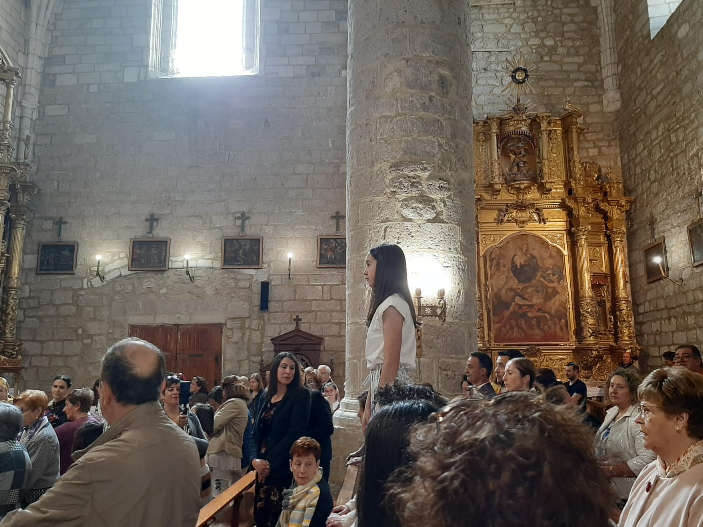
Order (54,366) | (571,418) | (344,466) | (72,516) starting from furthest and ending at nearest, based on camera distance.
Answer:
1. (54,366)
2. (344,466)
3. (72,516)
4. (571,418)

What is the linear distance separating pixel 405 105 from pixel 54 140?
33.4ft

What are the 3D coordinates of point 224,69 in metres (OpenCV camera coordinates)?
(-2.87, -4.36, 12.76)

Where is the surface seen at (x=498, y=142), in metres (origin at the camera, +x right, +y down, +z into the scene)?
(2.93, -2.41, 11.33)

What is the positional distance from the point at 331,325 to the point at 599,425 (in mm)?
7576

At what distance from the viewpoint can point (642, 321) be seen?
10777mm

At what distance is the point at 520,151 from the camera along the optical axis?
37.3ft

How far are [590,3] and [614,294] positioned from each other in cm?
651

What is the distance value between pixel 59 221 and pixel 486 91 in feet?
31.1

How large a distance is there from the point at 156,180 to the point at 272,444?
953cm

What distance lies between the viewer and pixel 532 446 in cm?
82

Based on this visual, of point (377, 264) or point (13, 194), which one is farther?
point (13, 194)

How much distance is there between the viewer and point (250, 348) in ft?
36.9

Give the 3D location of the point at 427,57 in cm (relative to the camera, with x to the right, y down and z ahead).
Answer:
(66, -178, 491)

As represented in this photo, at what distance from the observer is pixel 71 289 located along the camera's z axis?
1167 centimetres

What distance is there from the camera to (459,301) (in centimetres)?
473

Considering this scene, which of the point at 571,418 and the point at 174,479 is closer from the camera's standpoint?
the point at 571,418

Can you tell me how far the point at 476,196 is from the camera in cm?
1100

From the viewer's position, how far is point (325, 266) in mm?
11477

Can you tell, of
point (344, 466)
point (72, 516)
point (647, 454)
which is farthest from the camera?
point (344, 466)

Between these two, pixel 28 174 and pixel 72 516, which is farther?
pixel 28 174

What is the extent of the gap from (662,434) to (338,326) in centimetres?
946

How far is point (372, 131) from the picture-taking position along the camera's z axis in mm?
4889
